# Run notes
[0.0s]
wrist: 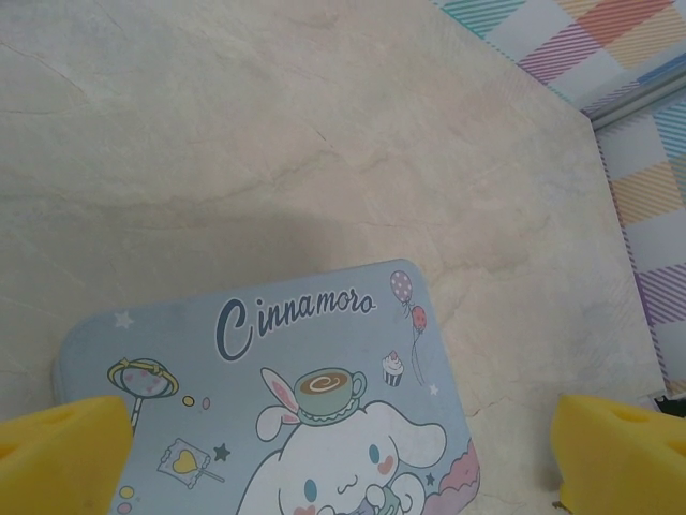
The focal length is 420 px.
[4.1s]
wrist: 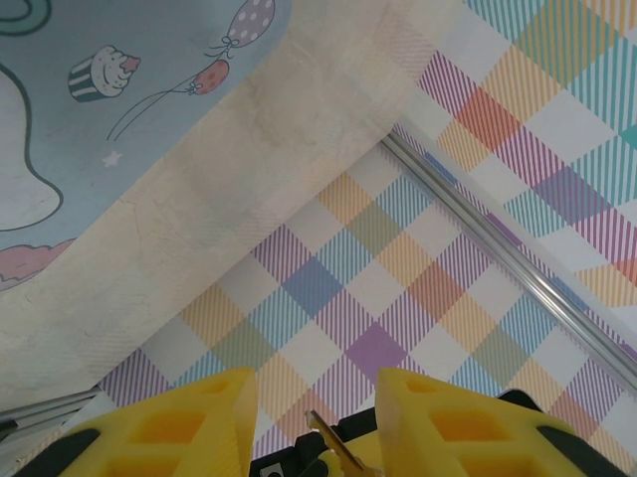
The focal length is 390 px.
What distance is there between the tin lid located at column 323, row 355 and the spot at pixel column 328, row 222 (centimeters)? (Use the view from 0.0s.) 14 centimeters
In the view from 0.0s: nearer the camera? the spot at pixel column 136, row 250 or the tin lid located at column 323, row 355 the tin lid located at column 323, row 355
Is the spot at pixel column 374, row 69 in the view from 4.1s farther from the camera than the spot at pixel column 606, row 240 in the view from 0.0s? no
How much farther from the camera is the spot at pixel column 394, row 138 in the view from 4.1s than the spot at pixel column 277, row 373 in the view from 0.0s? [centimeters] 67 centimeters
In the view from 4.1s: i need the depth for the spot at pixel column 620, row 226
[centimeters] 58 centimeters
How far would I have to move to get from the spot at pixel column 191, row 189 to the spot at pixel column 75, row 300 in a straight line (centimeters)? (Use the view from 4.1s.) 14 centimeters
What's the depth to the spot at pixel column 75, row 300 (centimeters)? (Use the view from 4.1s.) 34 centimeters
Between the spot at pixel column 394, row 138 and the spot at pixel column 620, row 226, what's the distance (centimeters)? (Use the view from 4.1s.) 43 centimeters
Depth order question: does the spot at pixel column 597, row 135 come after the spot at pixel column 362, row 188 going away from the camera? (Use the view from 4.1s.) no
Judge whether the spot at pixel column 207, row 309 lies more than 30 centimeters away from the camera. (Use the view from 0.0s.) no
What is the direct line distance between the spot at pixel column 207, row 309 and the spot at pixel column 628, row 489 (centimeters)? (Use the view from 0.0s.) 13 centimeters
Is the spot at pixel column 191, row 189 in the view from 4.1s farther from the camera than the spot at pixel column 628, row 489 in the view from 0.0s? yes
